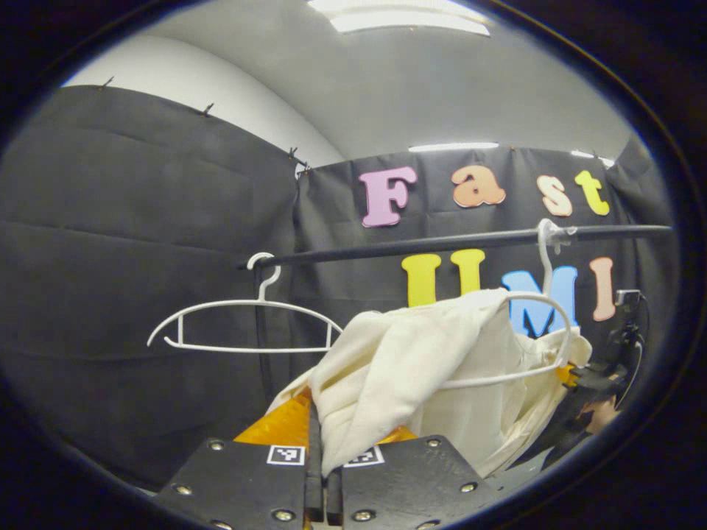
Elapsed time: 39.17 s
What distance separates the black rail at (442,241) from the camera? Measure in centimeters. Digits only. Answer: 25.8
Find the distance between the point at (448,225) and the camera. Measure in centimeters. Digits only. Answer: 91.6
What's the range from the camera to the point at (189,170)? Measure in centimeters. Digits only. Answer: 70.8
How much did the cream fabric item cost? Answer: I can't tell from a photo
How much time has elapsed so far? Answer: The elapsed time is 39.17 seconds.
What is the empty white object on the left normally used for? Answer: Hanging up clothes
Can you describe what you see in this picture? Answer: A black gripper holds a cream garment that is partly on a white hanger, with another white hanger on a dark rail and colourful letters on black curtains behind.
